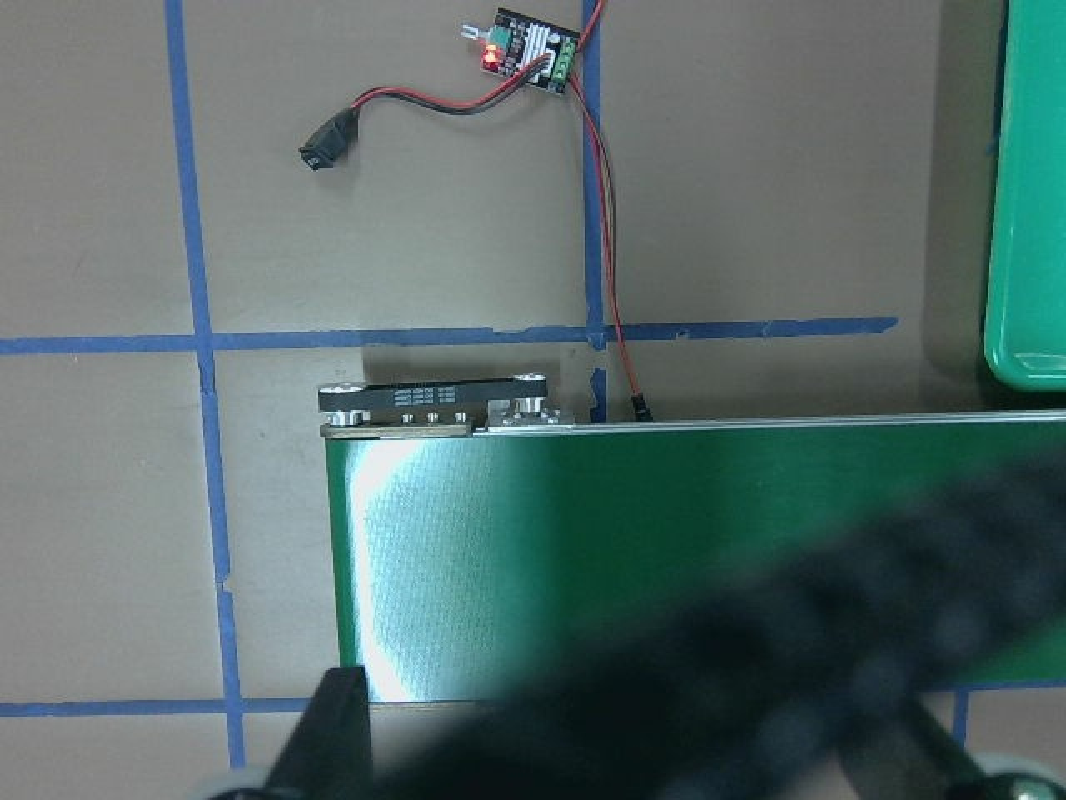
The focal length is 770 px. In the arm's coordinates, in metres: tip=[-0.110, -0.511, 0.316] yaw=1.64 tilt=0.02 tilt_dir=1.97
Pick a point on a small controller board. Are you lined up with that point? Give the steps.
Small controller board: at (517, 40)
Where the gripper would land: (554, 460)
Gap right in the image ≈ -0.016 m
Gap up in the image ≈ 0.235 m
Image right, in the arm's axes = (cos(yaw), sin(yaw)) = (cos(1.64), sin(1.64)) = (-0.069, 0.998)
Image up, in the arm's axes = (-sin(yaw), cos(yaw)) = (-0.998, -0.069)
Move = gap right × image right + gap up × image up = -0.016 × (-0.069, 0.998) + 0.235 × (-0.998, -0.069) = (-0.233, -0.032) m
New position = tip + move = (-0.110, -0.511) + (-0.233, -0.032) = (-0.343, -0.543) m
Distance to move = √((-0.233)² + (-0.032)²) = 0.235 m
Lined up (within 0.02 m)? 0.235 ≥ 0.02, so no
